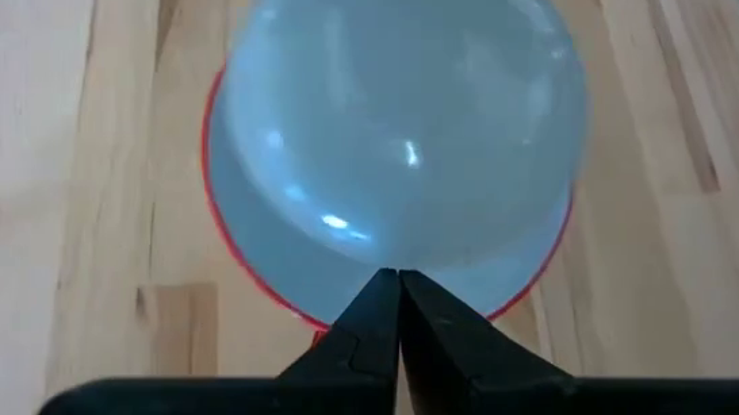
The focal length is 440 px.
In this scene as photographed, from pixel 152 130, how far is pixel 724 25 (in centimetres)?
42.0

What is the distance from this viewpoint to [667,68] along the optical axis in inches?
12.53

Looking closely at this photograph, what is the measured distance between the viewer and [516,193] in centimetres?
11.4

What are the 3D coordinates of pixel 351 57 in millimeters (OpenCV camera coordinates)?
(-5, -39, 113)

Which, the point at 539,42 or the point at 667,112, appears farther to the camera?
the point at 667,112

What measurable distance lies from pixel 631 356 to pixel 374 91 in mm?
240

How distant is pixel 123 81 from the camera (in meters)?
0.29

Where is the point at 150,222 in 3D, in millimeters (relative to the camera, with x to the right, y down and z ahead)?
(-133, 9, 263)

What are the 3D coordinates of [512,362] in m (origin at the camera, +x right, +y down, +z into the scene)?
(0.020, 0.022, 0.061)

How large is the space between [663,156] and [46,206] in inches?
15.72

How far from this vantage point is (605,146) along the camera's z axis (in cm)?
29.7

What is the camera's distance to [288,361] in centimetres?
24.5

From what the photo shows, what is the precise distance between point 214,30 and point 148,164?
10.7 centimetres

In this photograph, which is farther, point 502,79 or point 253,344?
point 253,344

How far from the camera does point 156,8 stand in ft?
1.01

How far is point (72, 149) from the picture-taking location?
0.27 metres

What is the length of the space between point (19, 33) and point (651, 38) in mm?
452

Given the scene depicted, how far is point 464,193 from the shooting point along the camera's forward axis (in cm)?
11.3

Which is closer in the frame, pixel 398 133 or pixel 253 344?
pixel 398 133

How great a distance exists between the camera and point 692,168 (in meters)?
0.30

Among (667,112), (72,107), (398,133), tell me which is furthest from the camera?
(667,112)

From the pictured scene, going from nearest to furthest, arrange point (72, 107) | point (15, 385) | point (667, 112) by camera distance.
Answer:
point (15, 385)
point (72, 107)
point (667, 112)

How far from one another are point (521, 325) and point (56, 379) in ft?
0.87
